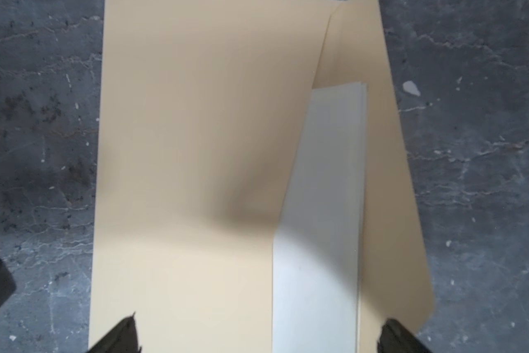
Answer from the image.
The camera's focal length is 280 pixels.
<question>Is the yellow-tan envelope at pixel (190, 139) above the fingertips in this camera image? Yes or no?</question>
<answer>yes</answer>
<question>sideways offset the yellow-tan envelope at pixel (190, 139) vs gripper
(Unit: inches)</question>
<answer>1.3 in to the left</answer>
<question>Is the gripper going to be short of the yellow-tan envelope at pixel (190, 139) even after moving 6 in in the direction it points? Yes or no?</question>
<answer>no</answer>
